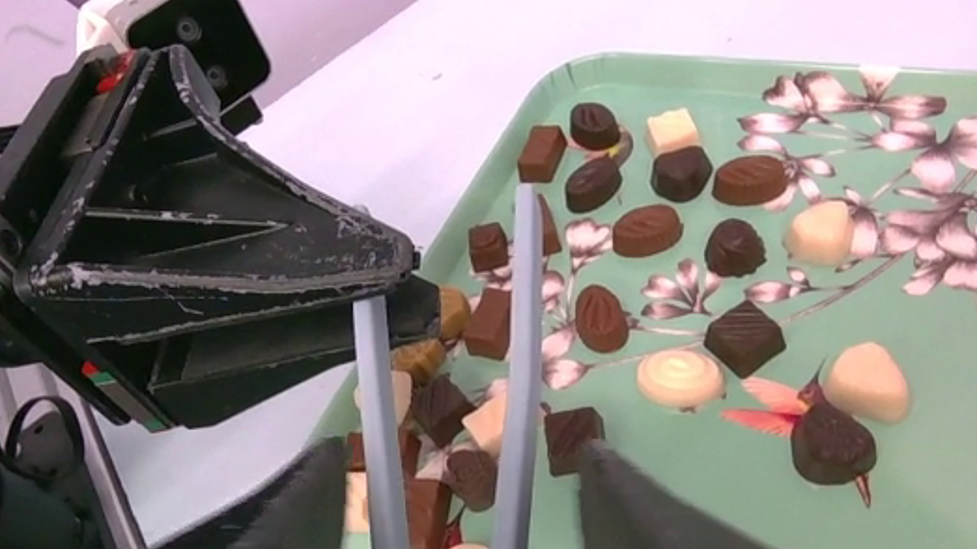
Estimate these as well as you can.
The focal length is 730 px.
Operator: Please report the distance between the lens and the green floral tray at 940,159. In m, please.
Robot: It's roughly 0.359 metres from the lens.
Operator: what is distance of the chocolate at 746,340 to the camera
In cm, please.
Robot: 32.1 centimetres from the camera.
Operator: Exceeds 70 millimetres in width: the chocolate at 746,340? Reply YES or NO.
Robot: NO
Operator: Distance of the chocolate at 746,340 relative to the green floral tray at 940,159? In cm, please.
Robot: They're about 15.0 centimetres apart.
